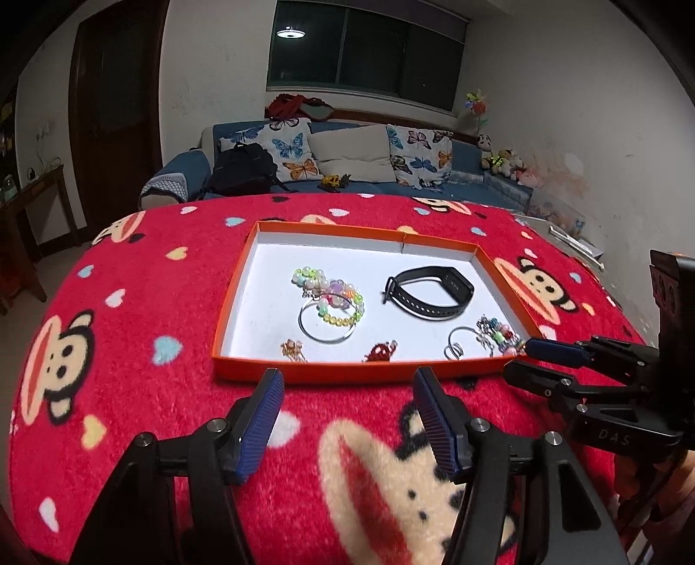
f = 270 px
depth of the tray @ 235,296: 216mm
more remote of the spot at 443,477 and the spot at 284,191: the spot at 284,191
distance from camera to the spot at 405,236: 322mm
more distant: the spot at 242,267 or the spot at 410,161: the spot at 410,161
